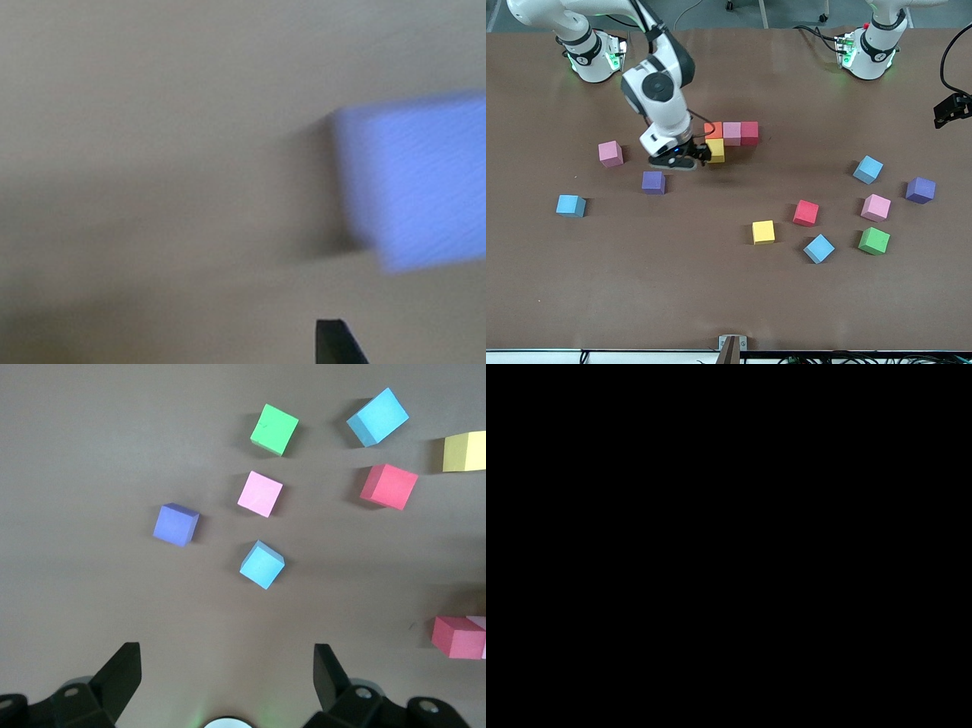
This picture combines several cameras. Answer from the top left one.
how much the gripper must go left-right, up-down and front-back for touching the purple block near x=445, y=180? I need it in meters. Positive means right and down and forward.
[+0.106, -0.035, +0.045]
